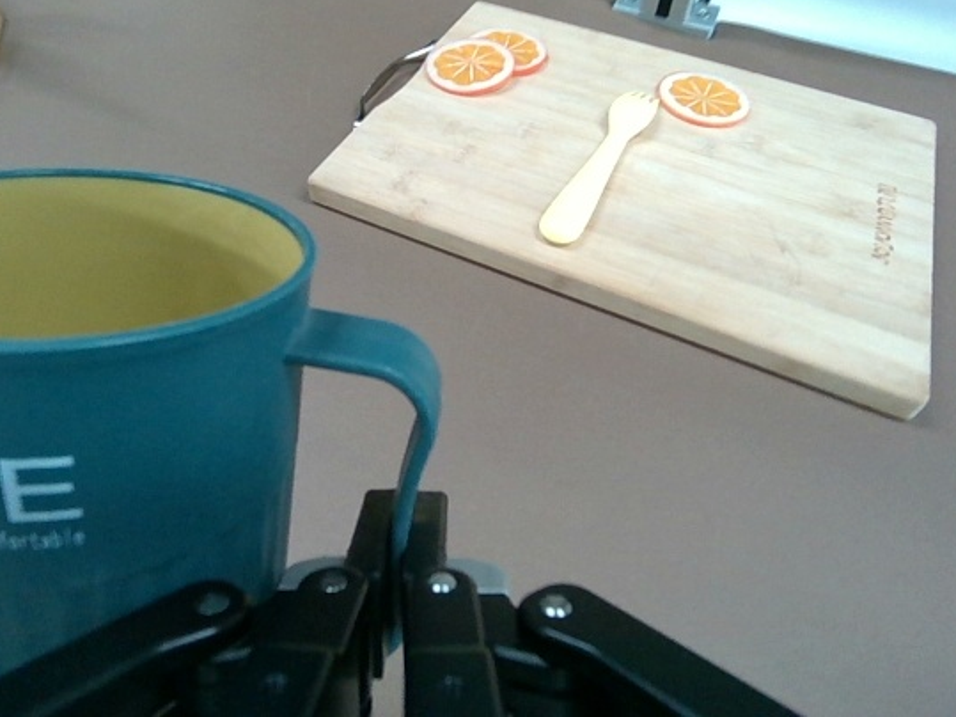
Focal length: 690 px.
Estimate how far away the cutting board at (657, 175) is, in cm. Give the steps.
Actual span ≈ 35.6 cm
Endpoints: (381, 73), (931, 277)
Span in the image = √((931 − 381)² + (277 − 73)²) = 587 px
Distance from the camera = focal length × actual span ÷ span in the image = 690 × 35.6 ÷ 587 = 41.8 cm
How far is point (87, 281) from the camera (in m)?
0.13
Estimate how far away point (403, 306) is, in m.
0.35
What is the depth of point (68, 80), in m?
0.47
